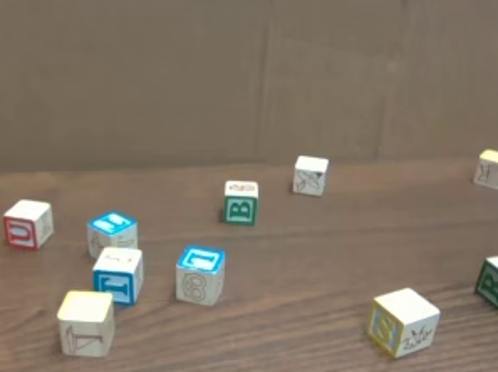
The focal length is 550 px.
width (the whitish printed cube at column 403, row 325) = 4.7 centimeters
